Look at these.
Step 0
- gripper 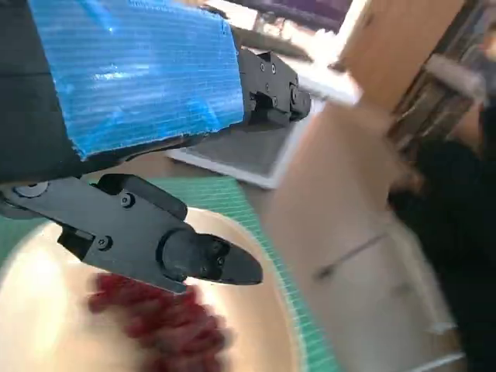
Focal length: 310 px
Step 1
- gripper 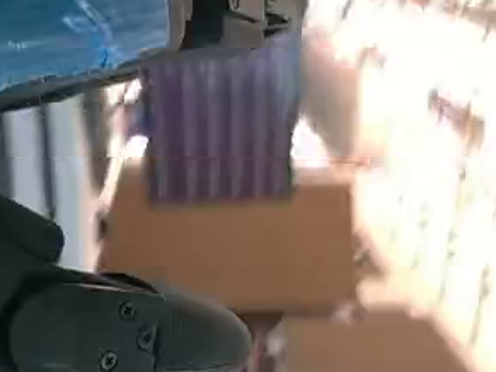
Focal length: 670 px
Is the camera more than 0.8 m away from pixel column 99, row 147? yes
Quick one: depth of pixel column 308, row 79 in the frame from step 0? roughly 1.034 m
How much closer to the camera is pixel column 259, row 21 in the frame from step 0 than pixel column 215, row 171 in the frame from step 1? 0.201 m
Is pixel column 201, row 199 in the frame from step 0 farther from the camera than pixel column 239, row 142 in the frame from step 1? no
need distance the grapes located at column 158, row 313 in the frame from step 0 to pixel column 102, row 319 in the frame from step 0 roughly 0.051 m
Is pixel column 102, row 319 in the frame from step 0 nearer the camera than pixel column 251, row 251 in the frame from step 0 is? yes
